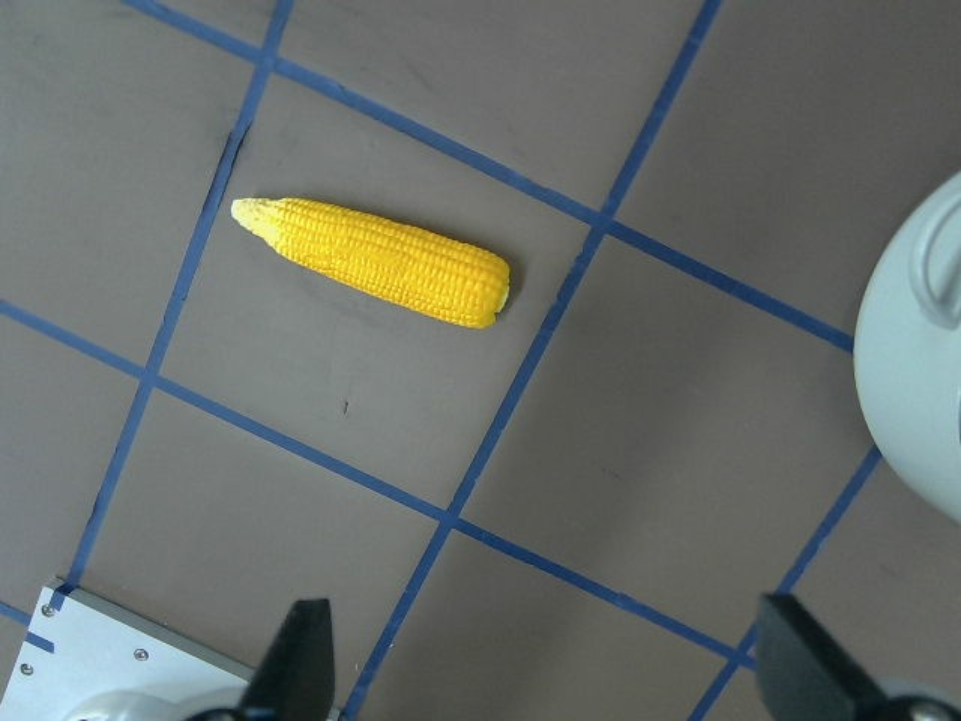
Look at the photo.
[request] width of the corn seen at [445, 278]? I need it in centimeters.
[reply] 4.5 centimeters.
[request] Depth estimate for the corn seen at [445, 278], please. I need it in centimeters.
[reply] 42.4 centimeters.
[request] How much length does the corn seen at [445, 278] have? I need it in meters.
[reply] 0.183 meters.
